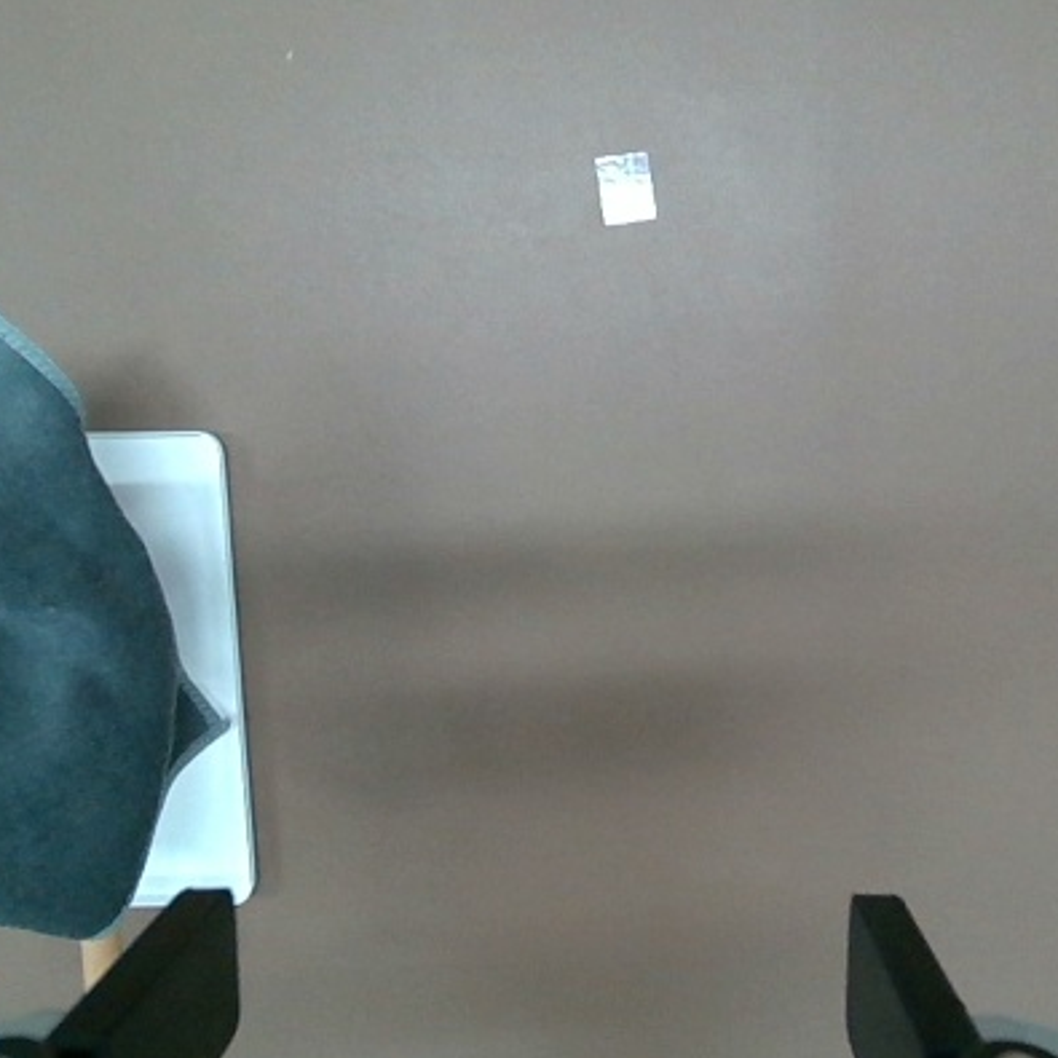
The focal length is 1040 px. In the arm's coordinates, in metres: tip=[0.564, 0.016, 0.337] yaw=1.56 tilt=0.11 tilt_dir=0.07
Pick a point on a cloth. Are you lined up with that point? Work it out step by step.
Cloth: pixel (20, 644)
Spot straight below the gripper: (585, 513)
Offset right in the image: about -0.188 m
Offset up in the image: about -0.011 m
Image right, in the arm's axes = (cos(yaw), sin(yaw)) = (cos(1.56), sin(1.56)) = (0.011, 1.000)
Image up, in the arm's axes = (-sin(yaw), cos(yaw)) = (-1.000, 0.011)
Move = offset right * image right + offset up * image up = -0.188 * (0.011, 1.000) + (-0.011) * (-1.000, 0.011) = (0.009, -0.188) m
New position = tip + move = (0.564, 0.016) + (0.009, -0.188) = (0.573, -0.172) m
Distance to move = sqrt(0.009^2 + (-0.188)^2) = 0.188 m
Lined up (within 0.02 m)? 0.188 >= 0.02, so no
